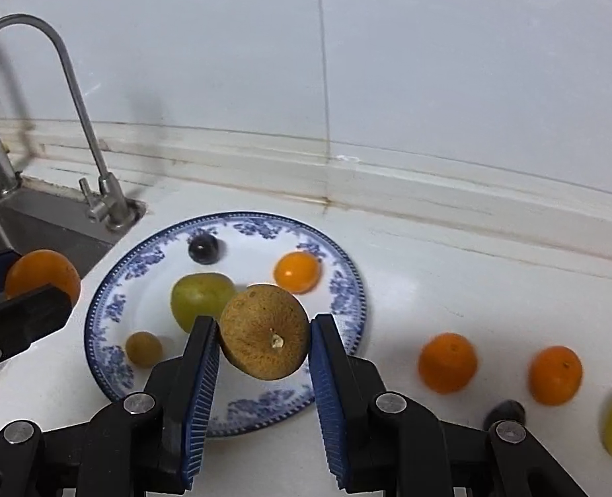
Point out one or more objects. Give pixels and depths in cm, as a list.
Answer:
- small dark fruit (507, 412): 21.6 cm
- blue-patterned plate (125, 311): 31.1 cm
- white desk (489, 292): 31.8 cm

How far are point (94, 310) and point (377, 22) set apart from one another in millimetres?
332

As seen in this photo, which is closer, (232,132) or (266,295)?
(266,295)

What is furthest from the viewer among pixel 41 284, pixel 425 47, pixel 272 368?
pixel 425 47

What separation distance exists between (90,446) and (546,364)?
0.266 metres

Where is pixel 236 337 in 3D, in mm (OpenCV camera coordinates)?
(-19, 26, 113)

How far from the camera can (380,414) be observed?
0.076m

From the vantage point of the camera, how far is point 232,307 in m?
0.116

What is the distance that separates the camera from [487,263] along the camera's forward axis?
0.343 meters

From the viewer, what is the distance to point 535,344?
27.6 centimetres

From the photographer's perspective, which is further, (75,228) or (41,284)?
(75,228)

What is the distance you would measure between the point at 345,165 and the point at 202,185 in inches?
6.77

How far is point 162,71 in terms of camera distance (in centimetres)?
39.4

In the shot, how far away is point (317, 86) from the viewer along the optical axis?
1.151 feet

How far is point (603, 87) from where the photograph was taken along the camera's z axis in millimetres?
250

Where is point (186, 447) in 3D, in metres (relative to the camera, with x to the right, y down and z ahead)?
(-0.022, 0.039, 0.069)

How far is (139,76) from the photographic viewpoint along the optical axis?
408 millimetres

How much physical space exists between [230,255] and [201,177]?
0.142 m
